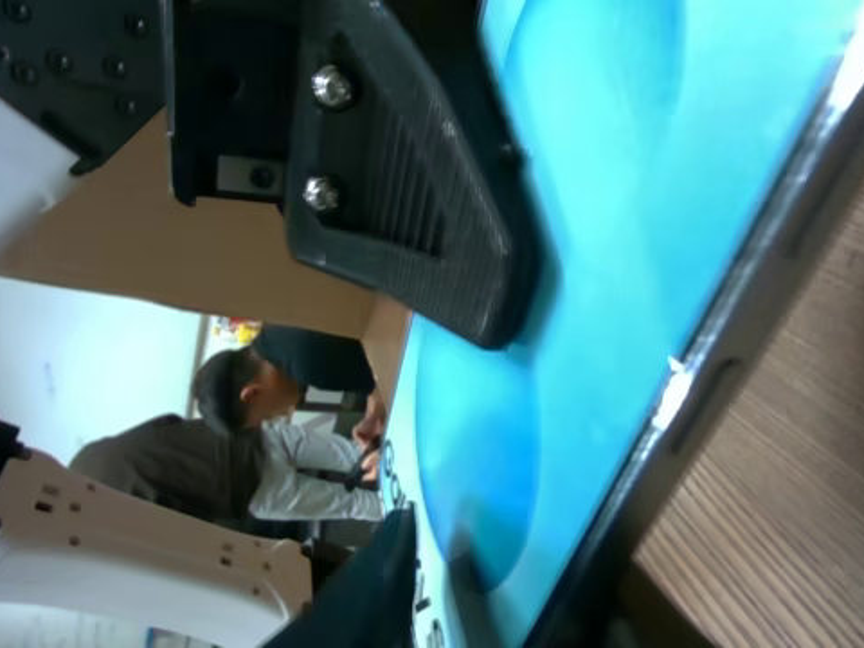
shift to point the fingers at the phone = right: 0.015 m and up: 0.068 m
depth reading for the phone = 0.054 m
